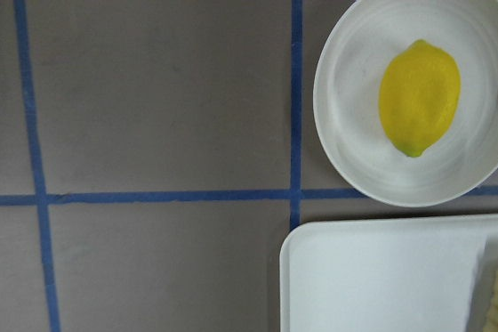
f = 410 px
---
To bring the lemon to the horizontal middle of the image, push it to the left.
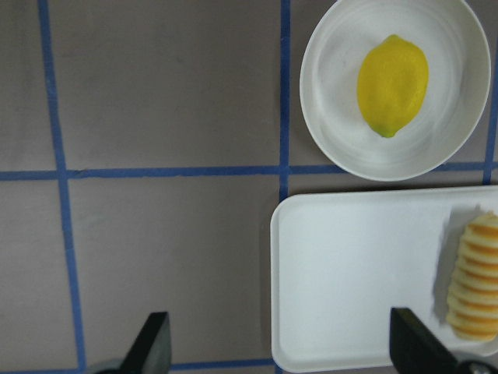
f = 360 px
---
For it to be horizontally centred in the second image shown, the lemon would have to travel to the left.
